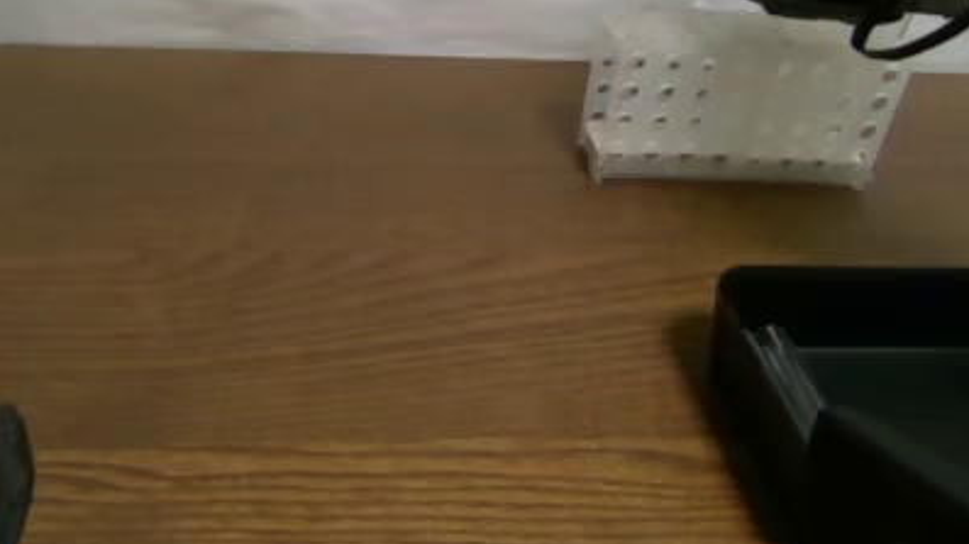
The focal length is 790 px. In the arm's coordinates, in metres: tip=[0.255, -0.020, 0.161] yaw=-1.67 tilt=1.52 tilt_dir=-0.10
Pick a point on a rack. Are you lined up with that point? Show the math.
Rack: at (733, 110)
Going straight down, the gripper lands: below the picture
Offset right in the picture ≈ 0.191 m
Offset up in the picture ≈ 0.366 m
Picture right, in the arm's axes = (cos(yaw), sin(yaw)) = (cos(-1.67), sin(-1.67)) = (-0.099, -0.995)
Picture up, in the arm's axes = (-sin(yaw), cos(yaw)) = (0.995, -0.099)
Move = offset right * picture right + offset up * picture up = 0.191 * (-0.099, -0.995) + 0.366 * (0.995, -0.099) = (0.345, -0.226) m
Goal = tip + move = (0.255, -0.020) + (0.345, -0.226) = (0.600, -0.246) m
Distance to move = sqrt(0.345^2 + (-0.226)^2) = 0.412 m
Lined up (within 0.02 m)? 0.412 >= 0.02, so no
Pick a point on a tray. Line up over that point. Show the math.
Tray: at (757, 369)
Going straight down, the gripper lands: below the picture
Offset right in the picture ≈ 0.138 m
Offset up in the picture ≈ 0.164 m
Picture right, in the arm's axes = (cos(yaw), sin(yaw)) = (cos(-1.67), sin(-1.67)) = (-0.099, -0.995)
Picture up, in the arm's axes = (-sin(yaw), cos(yaw)) = (0.995, -0.099)
Move = offset right * picture right + offset up * picture up = 0.138 * (-0.099, -0.995) + 0.164 * (0.995, -0.099) = (0.150, -0.154) m
Goal = tip + move = (0.255, -0.020) + (0.150, -0.154) = (0.405, -0.174) m
Distance to move = sqrt(0.150^2 + (-0.154)^2) = 0.215 m
Lined up before the move (within 0.02 m)? 0.215 >= 0.02, so no
